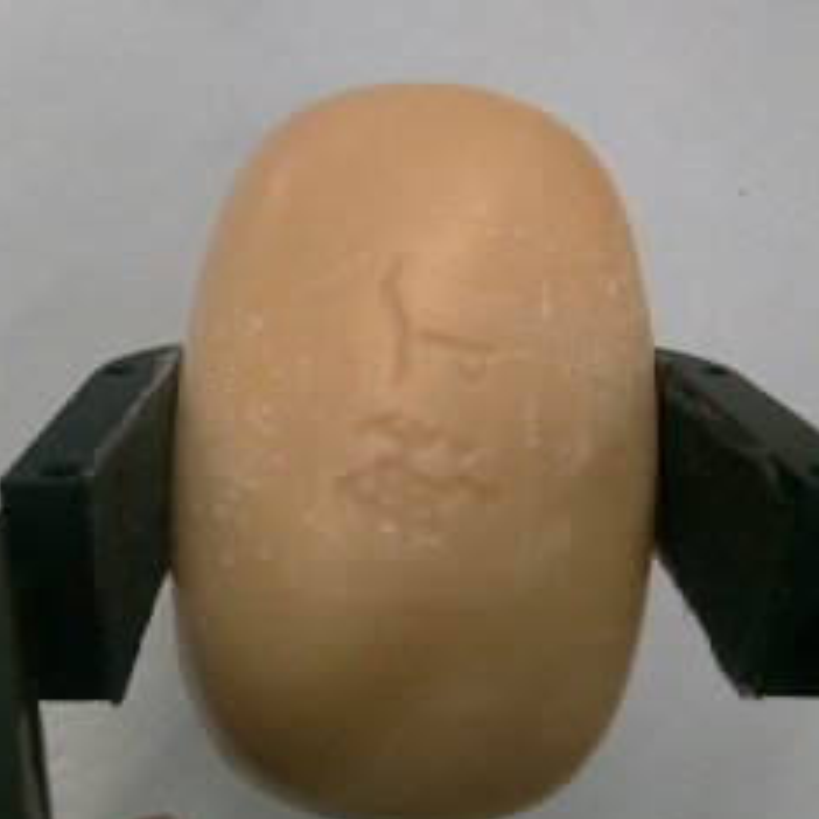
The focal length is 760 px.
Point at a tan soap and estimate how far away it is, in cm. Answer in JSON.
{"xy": [414, 418], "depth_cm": 8.0}
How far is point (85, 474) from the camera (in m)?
0.07
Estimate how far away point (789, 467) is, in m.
0.07
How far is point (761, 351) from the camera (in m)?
0.17
